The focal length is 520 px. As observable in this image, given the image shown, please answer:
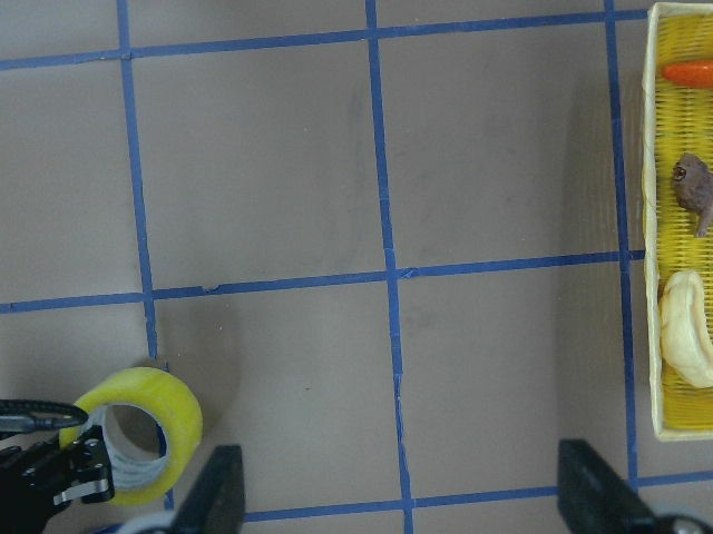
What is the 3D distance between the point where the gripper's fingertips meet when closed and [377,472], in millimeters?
400

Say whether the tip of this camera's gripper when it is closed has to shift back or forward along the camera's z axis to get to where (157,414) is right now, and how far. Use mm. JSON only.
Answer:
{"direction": "forward", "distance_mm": 291}

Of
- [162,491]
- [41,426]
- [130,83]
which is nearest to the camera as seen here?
[41,426]

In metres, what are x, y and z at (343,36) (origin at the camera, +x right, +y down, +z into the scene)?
(-0.014, -0.229, 0.509)

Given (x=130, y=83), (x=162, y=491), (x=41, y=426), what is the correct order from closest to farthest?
1. (x=41, y=426)
2. (x=162, y=491)
3. (x=130, y=83)

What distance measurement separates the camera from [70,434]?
0.418m

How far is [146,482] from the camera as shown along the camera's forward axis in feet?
1.532

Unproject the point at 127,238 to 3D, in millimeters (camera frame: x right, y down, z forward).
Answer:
(-230, -30, 516)

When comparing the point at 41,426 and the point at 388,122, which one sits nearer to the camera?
the point at 41,426

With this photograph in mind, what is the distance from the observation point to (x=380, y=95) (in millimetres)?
512

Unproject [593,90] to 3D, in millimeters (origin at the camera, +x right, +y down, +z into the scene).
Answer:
(235, -178, 515)

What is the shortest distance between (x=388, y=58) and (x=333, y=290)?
0.237m

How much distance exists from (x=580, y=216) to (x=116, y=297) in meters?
0.474

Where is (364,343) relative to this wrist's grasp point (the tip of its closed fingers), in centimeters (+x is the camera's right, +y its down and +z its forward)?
(-0.5, 1.8, 36.4)

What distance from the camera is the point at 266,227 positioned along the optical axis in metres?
0.517

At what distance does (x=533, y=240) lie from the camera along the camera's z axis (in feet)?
1.712

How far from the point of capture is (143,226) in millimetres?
516

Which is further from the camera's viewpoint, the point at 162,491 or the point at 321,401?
the point at 321,401

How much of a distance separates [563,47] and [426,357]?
0.339 metres

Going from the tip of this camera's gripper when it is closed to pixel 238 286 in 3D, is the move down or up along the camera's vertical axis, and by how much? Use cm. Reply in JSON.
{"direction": "up", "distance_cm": 4.0}

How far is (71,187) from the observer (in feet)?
1.682

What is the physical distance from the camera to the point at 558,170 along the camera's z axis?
51.8cm

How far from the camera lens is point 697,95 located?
50.7cm

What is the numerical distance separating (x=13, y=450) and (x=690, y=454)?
0.628 meters

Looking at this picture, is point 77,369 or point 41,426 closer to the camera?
point 41,426

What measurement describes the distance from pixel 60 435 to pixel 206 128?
304 mm

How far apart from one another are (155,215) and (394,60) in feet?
0.928
